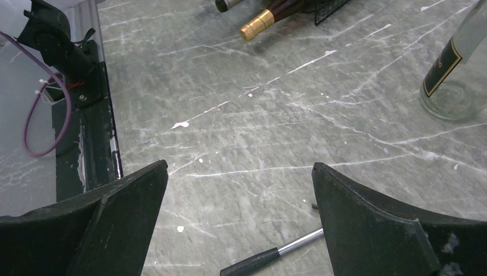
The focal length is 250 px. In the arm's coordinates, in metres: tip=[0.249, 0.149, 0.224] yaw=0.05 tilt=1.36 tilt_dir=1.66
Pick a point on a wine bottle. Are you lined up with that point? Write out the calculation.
Wine bottle: pixel (452, 90)
Where the gripper would land if lowered straight down: (275, 223)
Offset right in the image ≈ 0.234 m
Offset up in the image ≈ 0.141 m
Image right, in the arm's axes = (cos(yaw), sin(yaw)) = (cos(0.05), sin(0.05)) = (0.999, 0.050)
Image up, in the arm's axes = (-sin(yaw), cos(yaw)) = (-0.050, 0.999)
Move = offset right · image right + offset up · image up = 0.234 · (0.999, 0.050) + 0.141 · (-0.050, 0.999) = (0.227, 0.153) m
Goal = tip + move = (0.249, 0.149) + (0.227, 0.153) = (0.476, 0.302) m
Distance to move = √(0.227² + 0.153²) = 0.274 m
Lined up (within 0.02 m)? 0.274 ≥ 0.02, so no
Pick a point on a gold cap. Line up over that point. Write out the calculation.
Gold cap: pixel (262, 21)
Where the gripper would land if lowered straight down: (275, 223)
Offset right in the image ≈ 0.000 m
Offset up in the image ≈ 0.339 m
Image right, in the arm's axes = (cos(yaw), sin(yaw)) = (cos(0.05), sin(0.05)) = (0.999, 0.050)
Image up, in the arm's axes = (-sin(yaw), cos(yaw)) = (-0.050, 0.999)
Move = offset right · image right + offset up · image up = 0.000 · (0.999, 0.050) + 0.339 · (-0.050, 0.999) = (-0.017, 0.339) m
Goal = tip + move = (0.249, 0.149) + (-0.017, 0.339) = (0.232, 0.488) m
Distance to move = √((-0.017)² + 0.339²) = 0.339 m
Lined up to begin with (within 0.02 m)? 0.339 ≥ 0.02, so no
